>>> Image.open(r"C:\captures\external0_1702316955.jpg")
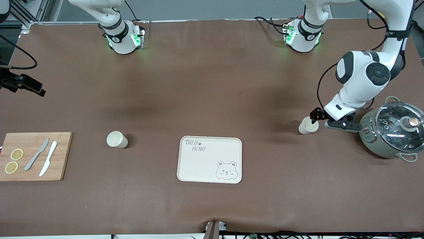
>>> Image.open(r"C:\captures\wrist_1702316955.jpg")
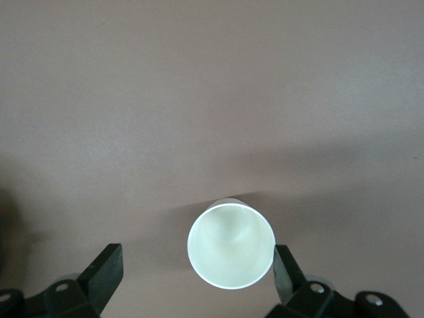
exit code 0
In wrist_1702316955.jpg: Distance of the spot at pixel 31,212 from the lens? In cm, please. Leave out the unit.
31.0
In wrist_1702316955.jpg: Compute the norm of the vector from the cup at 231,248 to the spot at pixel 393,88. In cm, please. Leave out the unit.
26.5
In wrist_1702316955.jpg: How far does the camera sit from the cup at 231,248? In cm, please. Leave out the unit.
29.4
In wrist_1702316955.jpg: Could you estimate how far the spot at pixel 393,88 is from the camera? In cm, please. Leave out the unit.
29.6
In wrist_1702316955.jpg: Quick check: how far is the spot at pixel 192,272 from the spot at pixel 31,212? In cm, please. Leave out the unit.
20.9
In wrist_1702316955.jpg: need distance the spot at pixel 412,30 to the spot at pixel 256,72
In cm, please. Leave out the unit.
18.5
